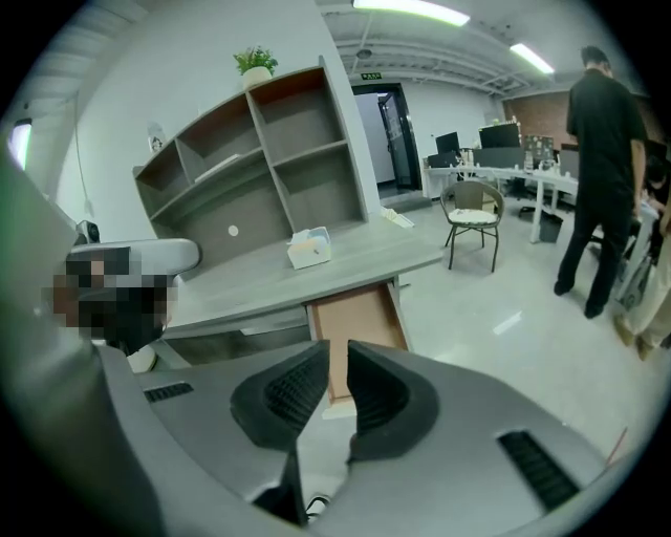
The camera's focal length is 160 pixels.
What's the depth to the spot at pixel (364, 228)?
Depth: 48 cm.
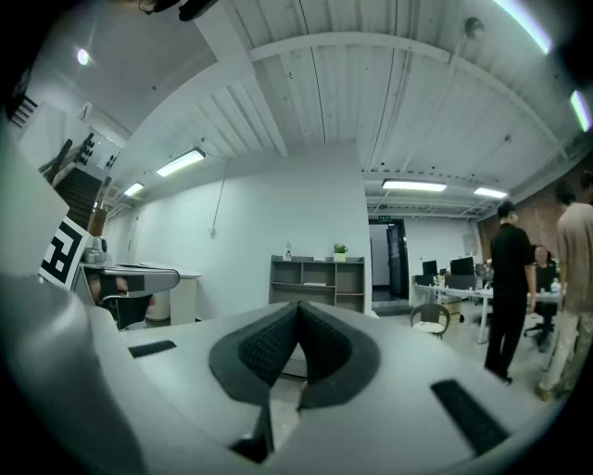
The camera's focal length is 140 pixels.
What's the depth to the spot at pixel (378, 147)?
Depth: 168 cm.
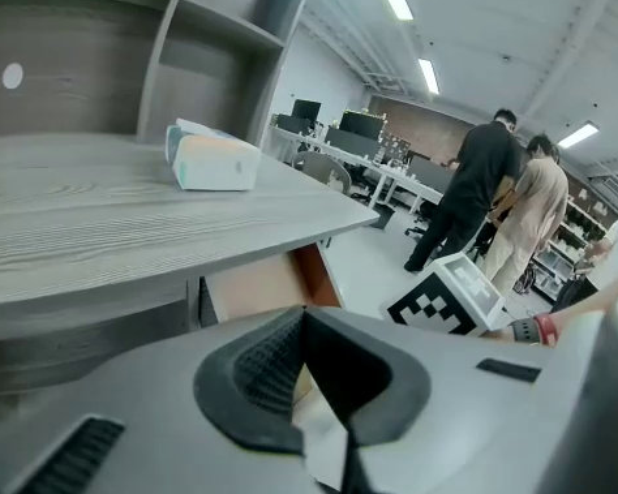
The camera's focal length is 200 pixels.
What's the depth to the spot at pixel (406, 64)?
Depth: 250 cm.
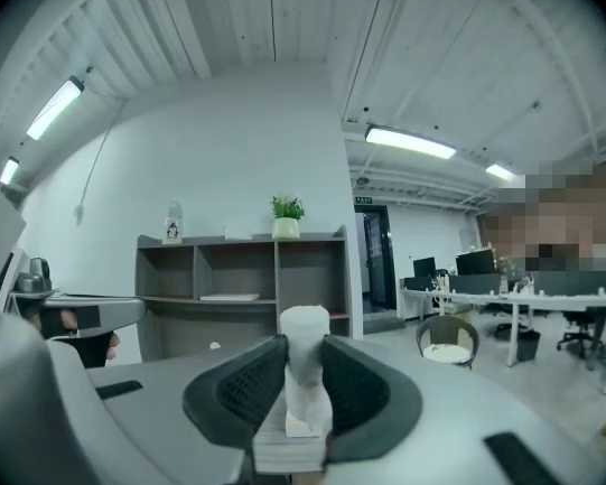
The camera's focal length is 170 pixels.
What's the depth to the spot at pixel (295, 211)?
Depth: 61 cm.
